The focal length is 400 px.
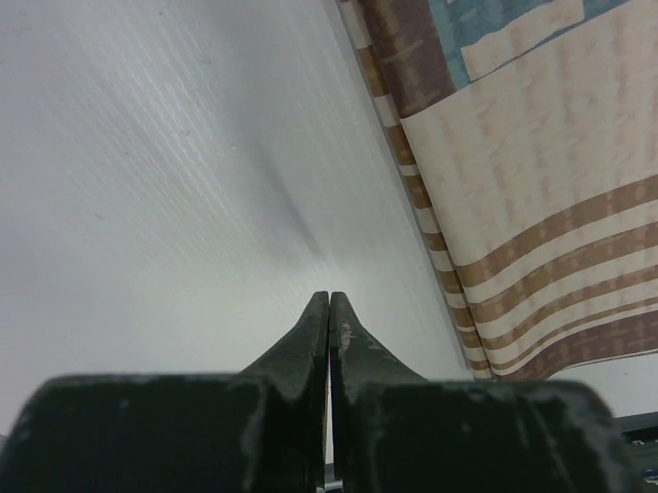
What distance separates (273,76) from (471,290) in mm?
100

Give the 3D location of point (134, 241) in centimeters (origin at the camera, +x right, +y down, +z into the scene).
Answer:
(-7.2, -0.4, 15.5)

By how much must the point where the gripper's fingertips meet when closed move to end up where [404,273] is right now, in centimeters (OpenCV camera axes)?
(3.4, -1.1, 1.1)

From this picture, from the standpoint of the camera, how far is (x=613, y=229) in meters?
0.143

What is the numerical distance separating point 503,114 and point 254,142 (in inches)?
2.83

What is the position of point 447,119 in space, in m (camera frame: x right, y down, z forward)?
(0.033, -0.036, 0.108)

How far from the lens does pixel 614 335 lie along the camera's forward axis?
0.186m

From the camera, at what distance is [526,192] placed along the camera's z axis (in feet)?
0.421

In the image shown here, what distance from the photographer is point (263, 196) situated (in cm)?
13.6

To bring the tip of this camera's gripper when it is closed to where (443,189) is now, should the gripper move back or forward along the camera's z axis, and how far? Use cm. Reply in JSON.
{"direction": "back", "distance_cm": 2.7}

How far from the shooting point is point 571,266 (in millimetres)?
154

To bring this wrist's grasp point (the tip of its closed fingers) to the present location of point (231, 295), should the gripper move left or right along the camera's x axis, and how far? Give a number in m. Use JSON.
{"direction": "left", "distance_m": 0.037}

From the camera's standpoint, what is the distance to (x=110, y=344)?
8.07 inches

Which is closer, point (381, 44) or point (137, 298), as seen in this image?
point (381, 44)

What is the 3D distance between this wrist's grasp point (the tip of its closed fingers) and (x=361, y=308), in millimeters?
32

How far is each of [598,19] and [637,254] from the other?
9.6 centimetres

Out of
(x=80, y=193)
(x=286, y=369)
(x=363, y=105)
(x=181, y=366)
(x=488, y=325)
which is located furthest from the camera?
(x=181, y=366)

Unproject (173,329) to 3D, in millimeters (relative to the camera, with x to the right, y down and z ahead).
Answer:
(-71, 36, 194)

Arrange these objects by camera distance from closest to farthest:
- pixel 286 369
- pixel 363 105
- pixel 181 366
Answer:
pixel 286 369 < pixel 363 105 < pixel 181 366

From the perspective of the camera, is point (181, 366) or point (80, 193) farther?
point (181, 366)

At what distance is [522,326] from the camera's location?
0.169m

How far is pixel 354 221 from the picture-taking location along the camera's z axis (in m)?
0.143

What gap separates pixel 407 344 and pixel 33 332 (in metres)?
0.181

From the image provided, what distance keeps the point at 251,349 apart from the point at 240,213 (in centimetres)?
8.6

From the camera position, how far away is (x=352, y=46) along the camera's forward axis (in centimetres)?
10.3

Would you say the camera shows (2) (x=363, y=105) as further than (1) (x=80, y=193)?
No

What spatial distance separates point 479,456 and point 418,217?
11.2 cm
